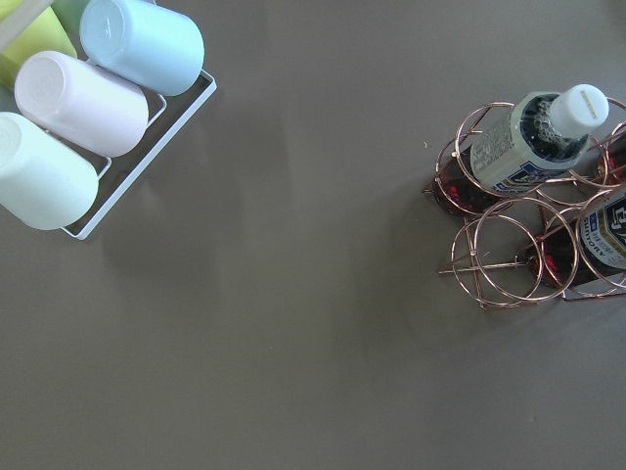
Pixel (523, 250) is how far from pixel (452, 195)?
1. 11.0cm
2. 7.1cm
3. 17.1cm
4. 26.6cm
1.
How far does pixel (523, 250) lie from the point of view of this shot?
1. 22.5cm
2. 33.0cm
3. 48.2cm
3.
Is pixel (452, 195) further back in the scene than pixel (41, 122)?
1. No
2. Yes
2.
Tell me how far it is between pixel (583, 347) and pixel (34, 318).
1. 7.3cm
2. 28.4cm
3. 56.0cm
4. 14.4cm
3.
